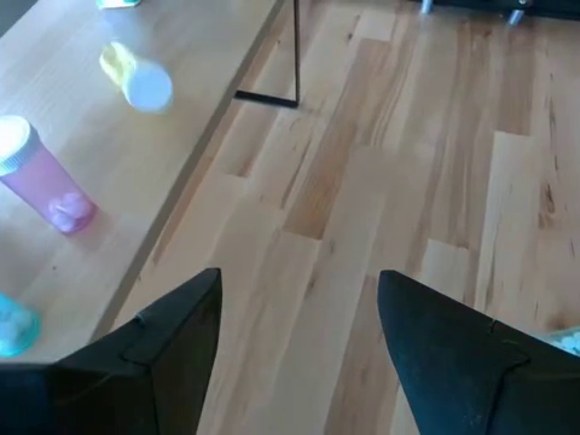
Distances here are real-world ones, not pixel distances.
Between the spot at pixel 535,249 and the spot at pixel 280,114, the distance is 0.279 m.
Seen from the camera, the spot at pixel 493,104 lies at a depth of 0.428 m.
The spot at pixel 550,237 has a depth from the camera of 0.348 m.
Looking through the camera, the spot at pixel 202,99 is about 0.243 m away.
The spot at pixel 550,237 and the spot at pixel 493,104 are 0.160 m apart.
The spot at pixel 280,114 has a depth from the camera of 0.436 m.
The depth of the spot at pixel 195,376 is 0.078 m.
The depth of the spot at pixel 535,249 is 0.342 m.
